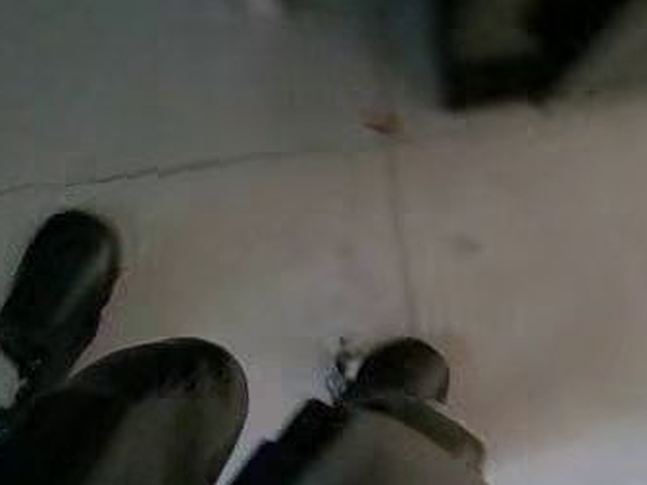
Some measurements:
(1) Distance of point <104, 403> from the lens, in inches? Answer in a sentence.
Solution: In this image, the depth of point <104, 403> is roughly 3.0 inches.
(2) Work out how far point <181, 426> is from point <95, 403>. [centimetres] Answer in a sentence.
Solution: The real-world distance between point <181, 426> and point <95, 403> is approximately 1.4 centimetres.
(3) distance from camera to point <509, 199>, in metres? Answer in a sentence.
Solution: The camera is separated from point <509, 199> by 0.604 metres.
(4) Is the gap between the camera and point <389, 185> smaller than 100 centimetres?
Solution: yes
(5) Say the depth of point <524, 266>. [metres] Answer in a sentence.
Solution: The camera is separated from point <524, 266> by 0.600 metres.
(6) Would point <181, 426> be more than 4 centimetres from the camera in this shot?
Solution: yes
